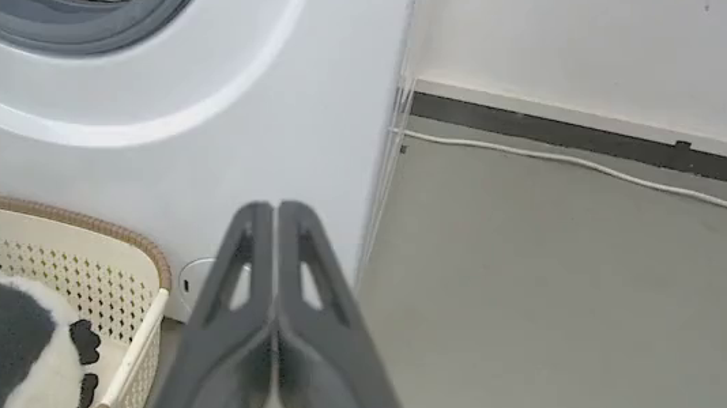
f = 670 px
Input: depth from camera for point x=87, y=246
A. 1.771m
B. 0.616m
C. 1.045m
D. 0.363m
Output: B. 0.616m
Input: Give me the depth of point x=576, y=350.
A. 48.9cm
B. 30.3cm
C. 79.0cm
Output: C. 79.0cm
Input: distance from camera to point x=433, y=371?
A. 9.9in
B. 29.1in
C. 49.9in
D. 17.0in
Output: B. 29.1in
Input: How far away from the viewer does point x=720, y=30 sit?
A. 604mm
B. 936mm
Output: B. 936mm
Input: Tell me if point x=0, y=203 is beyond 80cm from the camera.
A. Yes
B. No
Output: B. No
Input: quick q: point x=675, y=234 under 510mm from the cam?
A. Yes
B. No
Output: B. No
